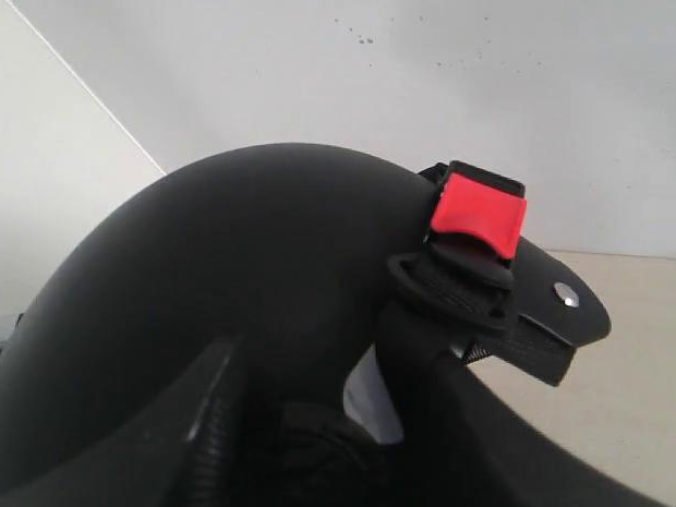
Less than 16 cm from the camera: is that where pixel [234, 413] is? yes
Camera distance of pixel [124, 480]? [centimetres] Estimated at 6.6 cm.
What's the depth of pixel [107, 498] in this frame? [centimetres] I'd say 6.1 cm.
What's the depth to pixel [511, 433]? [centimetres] Estimated at 8.0 cm.
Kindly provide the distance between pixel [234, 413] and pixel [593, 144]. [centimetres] I'd say 48.4 cm.
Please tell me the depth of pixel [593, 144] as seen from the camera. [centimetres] It's about 48.9 cm away.
